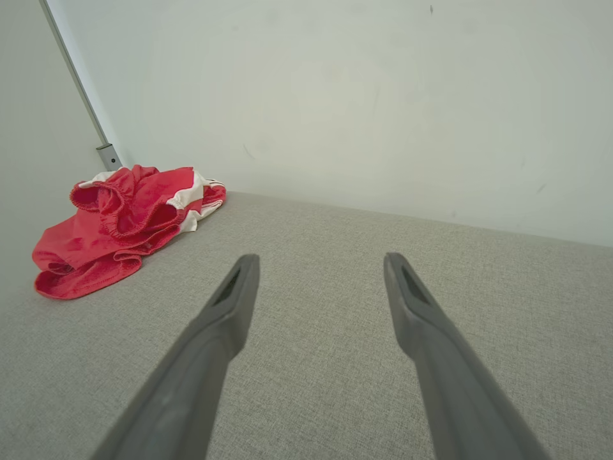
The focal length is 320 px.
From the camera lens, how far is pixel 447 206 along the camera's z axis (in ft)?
1.702

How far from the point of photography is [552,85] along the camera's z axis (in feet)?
1.194

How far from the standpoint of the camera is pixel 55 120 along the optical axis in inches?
31.56

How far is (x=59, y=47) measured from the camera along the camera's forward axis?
30.57 inches

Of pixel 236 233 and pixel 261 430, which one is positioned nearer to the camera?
pixel 261 430

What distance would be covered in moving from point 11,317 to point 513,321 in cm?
50.5

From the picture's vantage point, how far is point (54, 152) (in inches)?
32.02

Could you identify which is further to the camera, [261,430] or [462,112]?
[462,112]

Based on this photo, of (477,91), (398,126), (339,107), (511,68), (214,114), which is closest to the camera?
(511,68)

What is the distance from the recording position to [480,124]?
431 millimetres

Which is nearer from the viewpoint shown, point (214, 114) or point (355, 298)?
point (355, 298)

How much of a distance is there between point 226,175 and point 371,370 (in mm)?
645

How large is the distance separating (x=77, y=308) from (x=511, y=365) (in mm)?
403

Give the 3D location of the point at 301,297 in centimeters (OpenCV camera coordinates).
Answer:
(-0.4, 6.2, 28.7)

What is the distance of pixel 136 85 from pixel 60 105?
20.9 cm

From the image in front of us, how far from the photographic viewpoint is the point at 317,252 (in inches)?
13.58

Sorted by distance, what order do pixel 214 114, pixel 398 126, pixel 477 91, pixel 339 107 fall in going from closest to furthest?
pixel 477 91 < pixel 398 126 < pixel 339 107 < pixel 214 114

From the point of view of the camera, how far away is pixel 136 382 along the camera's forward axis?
0.815ft

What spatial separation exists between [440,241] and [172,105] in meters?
0.684

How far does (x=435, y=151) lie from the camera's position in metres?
0.483

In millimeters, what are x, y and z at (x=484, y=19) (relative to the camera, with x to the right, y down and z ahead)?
(225, -266, 369)

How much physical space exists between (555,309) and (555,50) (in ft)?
1.053

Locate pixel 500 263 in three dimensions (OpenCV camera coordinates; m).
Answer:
(0.191, 0.033, 0.293)
